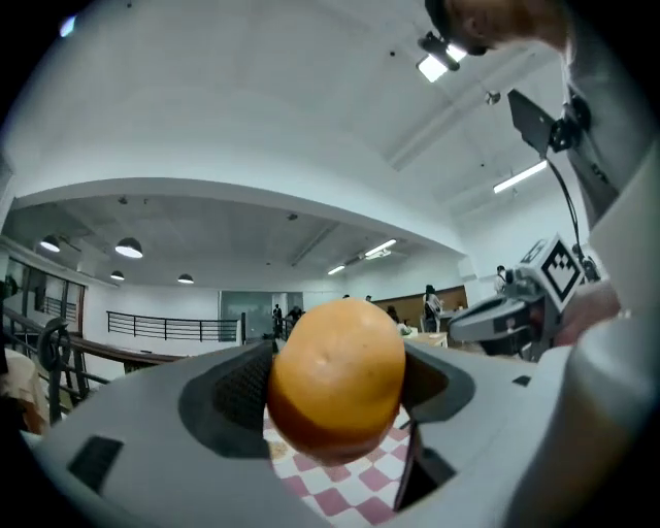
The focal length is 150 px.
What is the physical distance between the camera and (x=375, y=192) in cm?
185.8

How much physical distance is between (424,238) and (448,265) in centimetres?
277.3

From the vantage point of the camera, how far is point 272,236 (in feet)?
14.799

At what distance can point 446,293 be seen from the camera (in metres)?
4.019

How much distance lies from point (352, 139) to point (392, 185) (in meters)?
0.923

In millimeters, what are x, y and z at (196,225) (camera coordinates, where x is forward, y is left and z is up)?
(3335, 3606, 1059)

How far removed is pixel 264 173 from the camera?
1.125 metres

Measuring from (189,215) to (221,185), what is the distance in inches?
132.83

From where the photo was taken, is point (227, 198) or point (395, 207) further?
point (395, 207)

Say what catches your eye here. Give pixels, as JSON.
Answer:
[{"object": "orange food", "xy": [338, 378]}]

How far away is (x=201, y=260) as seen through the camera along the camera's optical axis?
15.946 ft

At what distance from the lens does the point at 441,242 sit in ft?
8.170

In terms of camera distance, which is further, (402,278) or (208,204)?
(402,278)

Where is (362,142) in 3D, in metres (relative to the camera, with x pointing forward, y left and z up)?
(2.069, -0.491, 1.933)

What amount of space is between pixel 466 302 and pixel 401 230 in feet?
11.484

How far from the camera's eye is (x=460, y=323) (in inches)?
6.23

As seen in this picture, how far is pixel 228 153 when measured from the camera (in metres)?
1.003

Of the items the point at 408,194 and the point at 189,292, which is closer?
the point at 408,194
